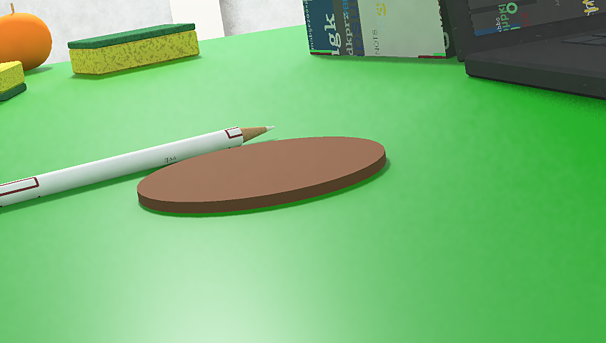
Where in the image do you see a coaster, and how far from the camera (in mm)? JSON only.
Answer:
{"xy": [261, 174], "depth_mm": 353}

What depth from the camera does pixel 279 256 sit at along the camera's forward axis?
0.269 metres

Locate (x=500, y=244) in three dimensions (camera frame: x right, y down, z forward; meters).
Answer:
(0.050, 0.019, 0.251)

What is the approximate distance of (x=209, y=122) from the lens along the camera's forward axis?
20.11 inches

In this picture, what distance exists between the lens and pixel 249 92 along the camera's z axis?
60.0cm

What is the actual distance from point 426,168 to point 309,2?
0.417 meters

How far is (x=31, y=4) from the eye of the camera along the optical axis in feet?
14.778

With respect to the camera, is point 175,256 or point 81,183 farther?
point 81,183

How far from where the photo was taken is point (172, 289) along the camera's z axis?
0.255 m

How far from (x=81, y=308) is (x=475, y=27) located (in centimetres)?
33.7

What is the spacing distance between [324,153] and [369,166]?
0.033 metres

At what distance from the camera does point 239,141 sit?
1.412ft

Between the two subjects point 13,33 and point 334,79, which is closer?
point 334,79

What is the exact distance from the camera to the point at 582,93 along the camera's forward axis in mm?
424

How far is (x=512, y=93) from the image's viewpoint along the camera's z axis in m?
0.462

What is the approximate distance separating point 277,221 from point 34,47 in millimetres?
744

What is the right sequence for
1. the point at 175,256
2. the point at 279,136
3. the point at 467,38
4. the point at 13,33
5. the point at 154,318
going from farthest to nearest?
the point at 13,33, the point at 467,38, the point at 279,136, the point at 175,256, the point at 154,318

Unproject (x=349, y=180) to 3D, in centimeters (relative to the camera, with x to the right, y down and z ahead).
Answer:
(1.6, 0.3, 33.4)
